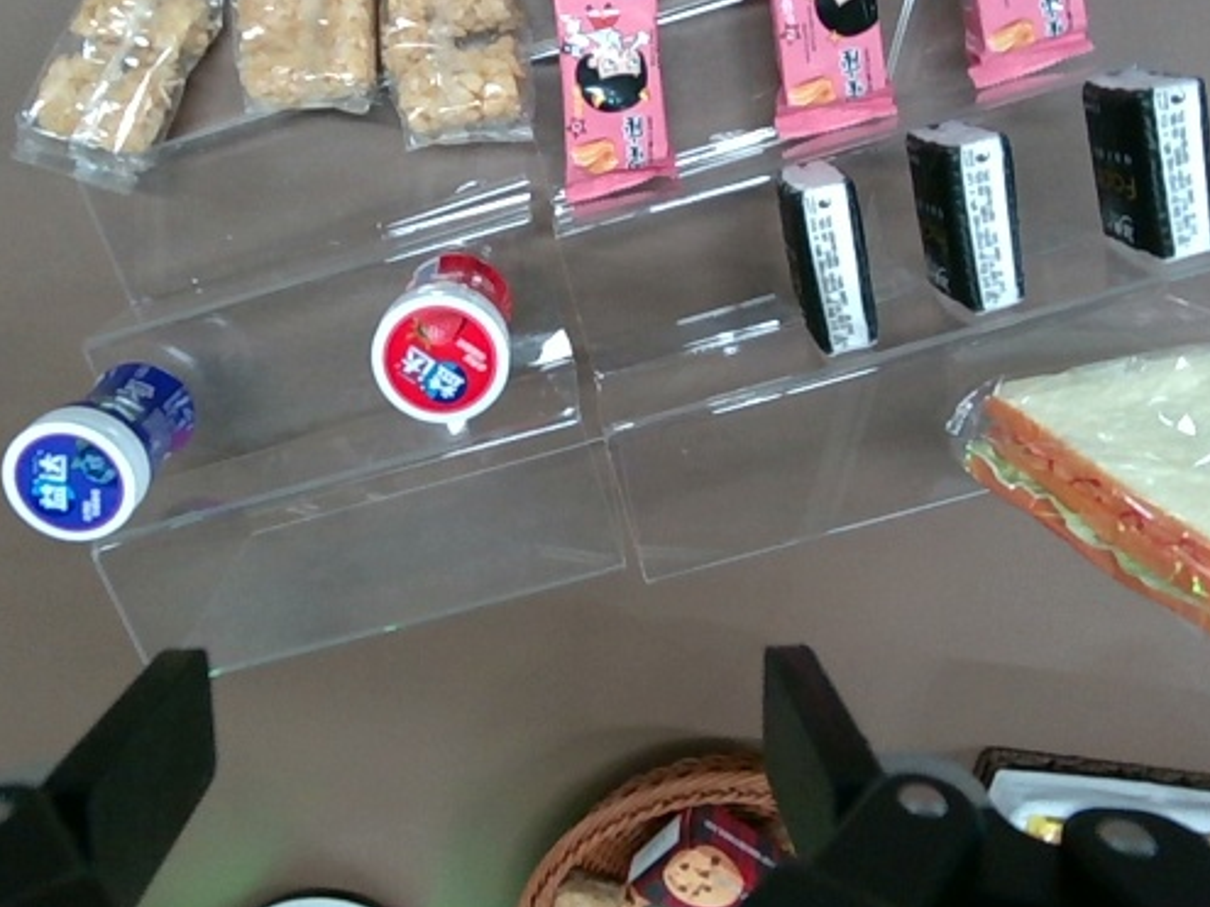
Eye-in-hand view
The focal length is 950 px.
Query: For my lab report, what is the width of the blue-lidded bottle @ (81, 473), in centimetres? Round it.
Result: 5 centimetres
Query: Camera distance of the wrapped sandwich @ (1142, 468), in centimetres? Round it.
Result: 34 centimetres
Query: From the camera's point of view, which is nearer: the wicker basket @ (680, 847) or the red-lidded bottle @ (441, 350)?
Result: the red-lidded bottle
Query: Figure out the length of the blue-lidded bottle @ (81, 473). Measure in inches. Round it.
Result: 4 inches
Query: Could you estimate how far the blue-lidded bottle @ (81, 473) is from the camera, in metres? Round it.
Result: 0.39 metres
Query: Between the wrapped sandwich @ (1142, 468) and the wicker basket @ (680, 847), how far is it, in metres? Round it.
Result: 0.37 metres
